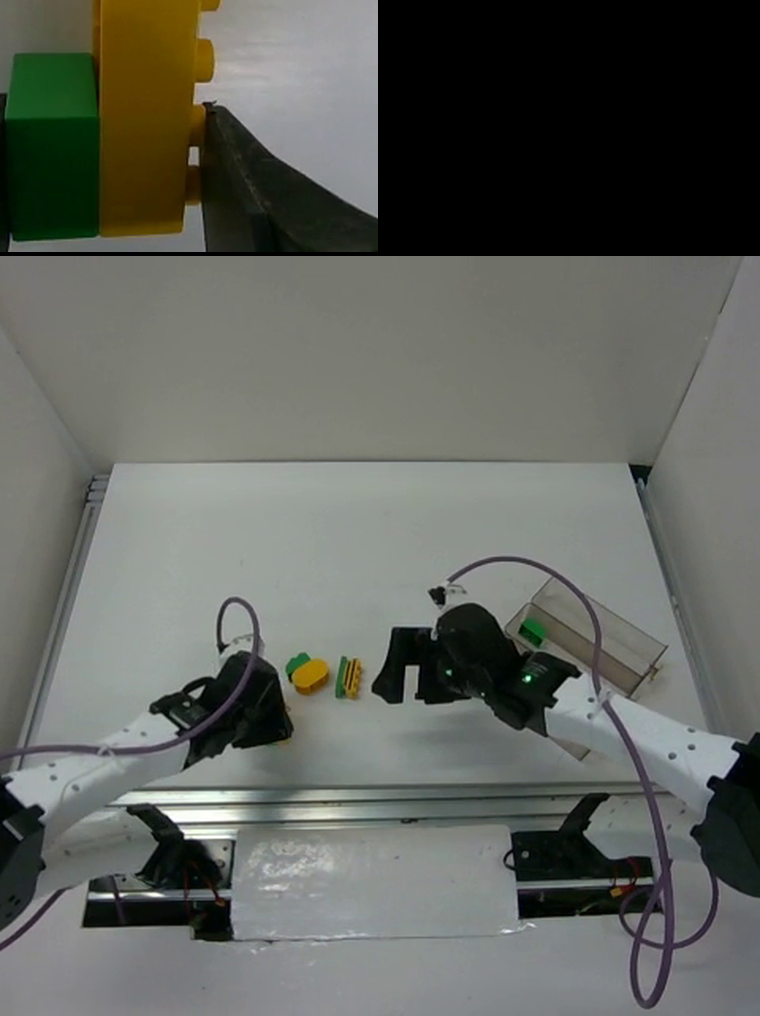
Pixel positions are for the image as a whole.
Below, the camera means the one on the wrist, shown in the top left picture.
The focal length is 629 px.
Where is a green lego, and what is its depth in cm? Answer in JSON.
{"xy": [51, 160], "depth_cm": 13.0}
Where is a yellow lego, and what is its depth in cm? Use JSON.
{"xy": [149, 72], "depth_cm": 12.4}
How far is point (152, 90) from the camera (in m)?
0.126
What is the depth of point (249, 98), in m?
0.189
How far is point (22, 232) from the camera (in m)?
0.136
